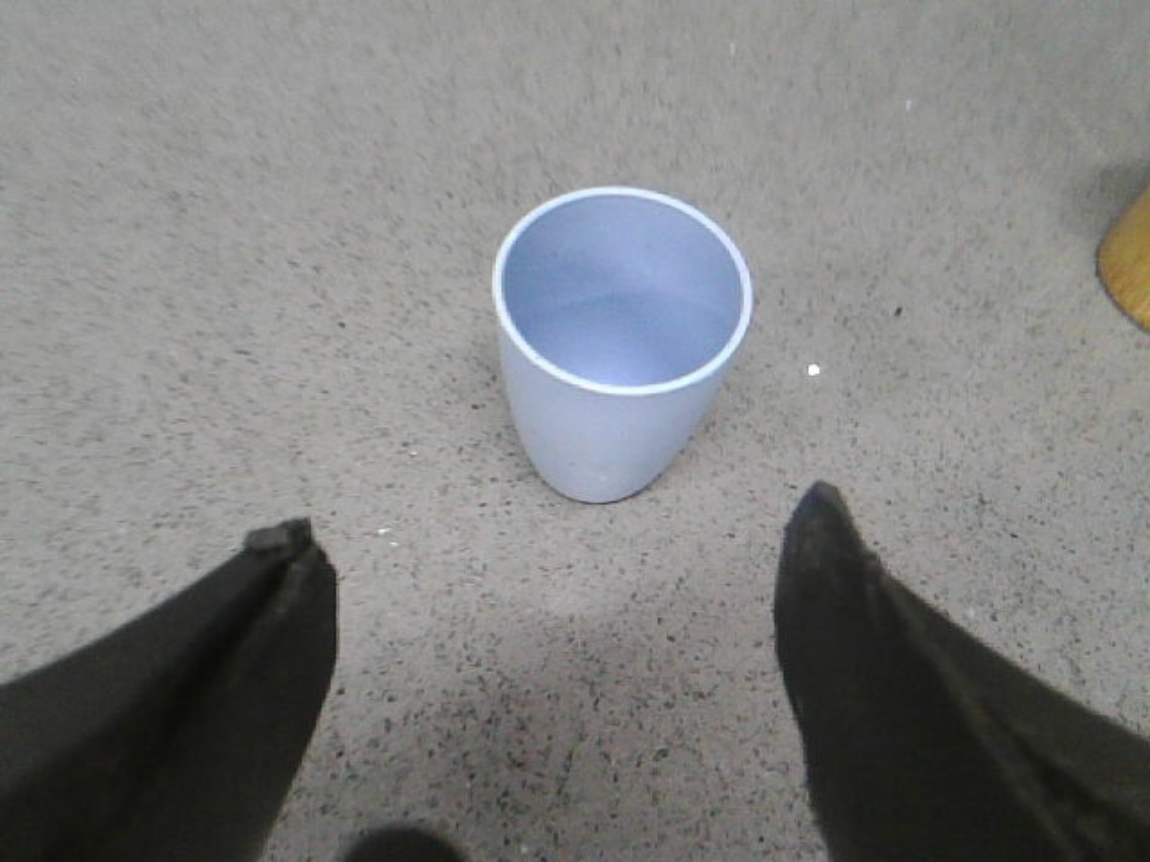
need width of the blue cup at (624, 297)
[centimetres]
7.3 centimetres.
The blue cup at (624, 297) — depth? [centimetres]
31.8 centimetres.
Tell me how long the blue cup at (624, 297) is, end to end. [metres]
0.109 metres.
